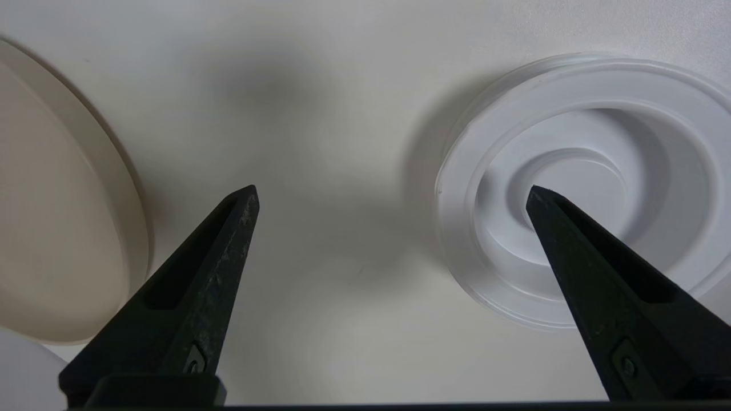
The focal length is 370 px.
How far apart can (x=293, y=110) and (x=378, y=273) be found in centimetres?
10.0

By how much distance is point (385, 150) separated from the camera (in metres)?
0.18

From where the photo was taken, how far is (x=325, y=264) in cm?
21.7

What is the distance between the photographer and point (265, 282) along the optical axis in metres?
0.23

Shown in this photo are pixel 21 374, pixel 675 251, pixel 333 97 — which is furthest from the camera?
pixel 21 374

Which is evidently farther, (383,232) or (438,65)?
(383,232)

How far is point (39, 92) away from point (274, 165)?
0.12 metres

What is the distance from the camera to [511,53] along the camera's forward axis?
14.8 centimetres

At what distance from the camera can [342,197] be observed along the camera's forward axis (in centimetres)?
19.5

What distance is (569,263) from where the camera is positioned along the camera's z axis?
0.324 feet

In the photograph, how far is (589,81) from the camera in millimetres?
114

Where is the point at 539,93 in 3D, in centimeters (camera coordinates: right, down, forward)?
(5.8, -3.6, 11.9)

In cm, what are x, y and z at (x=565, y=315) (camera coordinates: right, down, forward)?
(8.3, 4.6, 14.9)

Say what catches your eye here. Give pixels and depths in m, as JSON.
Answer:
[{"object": "brown plate", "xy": [51, 217], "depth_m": 0.257}]

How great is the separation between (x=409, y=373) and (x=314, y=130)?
163 mm

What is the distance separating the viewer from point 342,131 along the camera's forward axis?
7.09 inches

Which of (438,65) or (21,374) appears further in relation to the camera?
(21,374)

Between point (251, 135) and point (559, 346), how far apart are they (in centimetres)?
20.0
